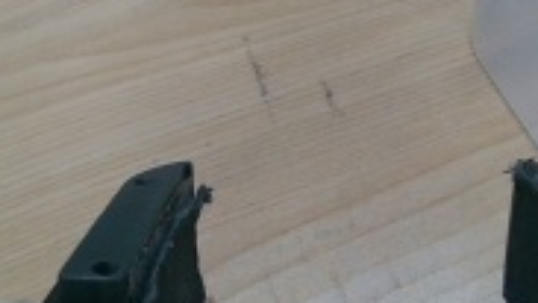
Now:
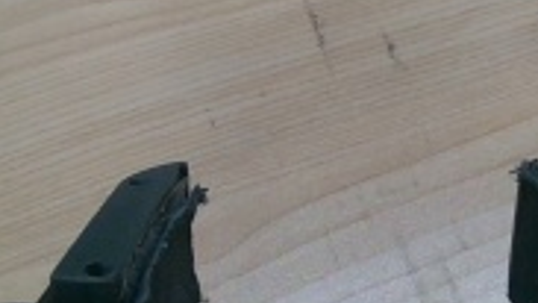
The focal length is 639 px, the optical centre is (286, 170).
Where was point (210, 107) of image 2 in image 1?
[159, 158]
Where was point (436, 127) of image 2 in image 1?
[371, 170]
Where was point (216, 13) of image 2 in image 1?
[165, 67]
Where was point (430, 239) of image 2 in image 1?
[365, 279]
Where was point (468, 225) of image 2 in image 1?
[401, 263]
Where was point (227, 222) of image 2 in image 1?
hidden
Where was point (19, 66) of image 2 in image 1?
out of view
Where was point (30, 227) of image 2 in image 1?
out of view
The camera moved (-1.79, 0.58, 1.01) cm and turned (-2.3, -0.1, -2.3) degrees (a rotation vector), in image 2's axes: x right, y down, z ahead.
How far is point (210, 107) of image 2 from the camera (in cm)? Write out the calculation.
Same point in image 1: (159, 158)
Lens distortion: small
Corrected for the turn = (159, 158) rotated by (2.3, 0.1, 2.3) degrees = (161, 127)
Shift in x = 161 - 210 = -49 px
Pixels from centre = 161 - 286 = -125 px
Depth = (focal length * move right - pixels from centre * move ahead) / shift = (639 * (-1.79) - (-125) * 1.01) / (-49) = (-1143.81 - (-126.25)) / (-49) = -1017.56 / (-49) = 20.8 cm
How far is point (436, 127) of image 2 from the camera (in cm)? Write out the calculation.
Same point in image 1: (371, 170)
Lens distortion: small
Corrected for the turn = (371, 170) rotated by (2.3, 0.1, 2.3) degrees = (373, 148)
Shift in x = 373 - 436 = -63 px
Pixels from centre = 373 - 286 = 87 px
Depth = (focal length * move right - pixels from centre * move ahead) / shift = (639 * (-1.79) - 87 * 1.01) / (-63) = (-1143.81 - 87.87) / (-63) = -1231.68 / (-63) = 19.6 cm
